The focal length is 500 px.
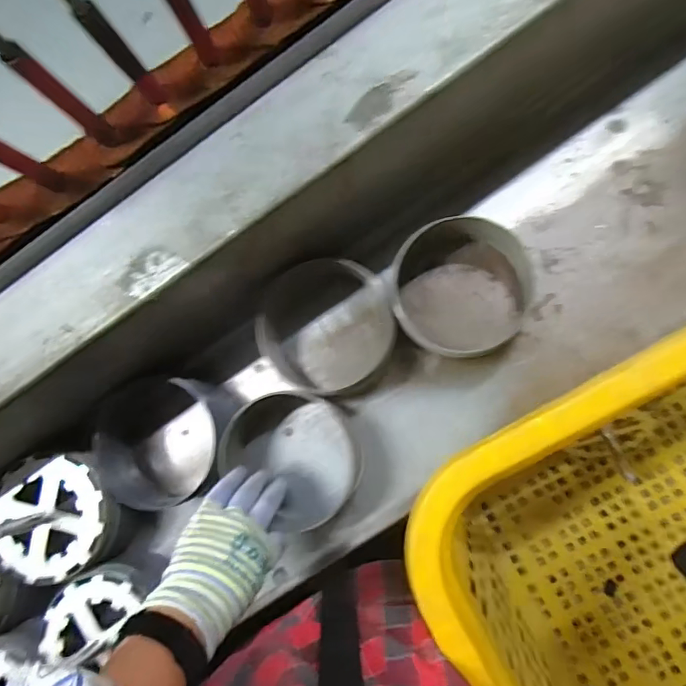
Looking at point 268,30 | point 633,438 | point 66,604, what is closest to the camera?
point 268,30

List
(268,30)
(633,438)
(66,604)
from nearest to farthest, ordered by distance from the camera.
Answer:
(268,30) < (66,604) < (633,438)

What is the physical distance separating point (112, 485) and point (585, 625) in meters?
0.666

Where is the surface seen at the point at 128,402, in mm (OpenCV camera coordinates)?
(-229, 63, 532)

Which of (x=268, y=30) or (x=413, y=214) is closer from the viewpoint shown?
(x=268, y=30)

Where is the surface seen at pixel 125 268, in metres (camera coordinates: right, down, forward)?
(-0.178, -0.061, 0.409)

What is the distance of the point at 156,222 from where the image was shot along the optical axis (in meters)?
0.415

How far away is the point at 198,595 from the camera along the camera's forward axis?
15.19 inches

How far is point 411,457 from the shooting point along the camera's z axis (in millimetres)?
545

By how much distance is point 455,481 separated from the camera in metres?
0.394

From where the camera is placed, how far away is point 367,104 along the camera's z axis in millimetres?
391

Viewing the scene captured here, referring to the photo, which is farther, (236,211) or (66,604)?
(66,604)

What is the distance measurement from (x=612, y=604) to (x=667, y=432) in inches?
10.19

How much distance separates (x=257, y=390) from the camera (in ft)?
1.873

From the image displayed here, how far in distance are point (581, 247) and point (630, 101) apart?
0.574ft

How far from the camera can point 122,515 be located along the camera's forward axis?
53.1cm

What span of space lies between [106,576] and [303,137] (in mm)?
454

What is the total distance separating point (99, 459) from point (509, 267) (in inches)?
18.73

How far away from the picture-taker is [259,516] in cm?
44.6

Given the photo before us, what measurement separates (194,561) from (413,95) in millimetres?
408

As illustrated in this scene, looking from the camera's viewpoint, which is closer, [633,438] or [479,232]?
[479,232]

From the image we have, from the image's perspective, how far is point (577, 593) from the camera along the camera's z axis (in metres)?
0.719

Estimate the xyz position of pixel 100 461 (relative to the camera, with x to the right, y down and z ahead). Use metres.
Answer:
(-0.252, 0.123, 0.520)
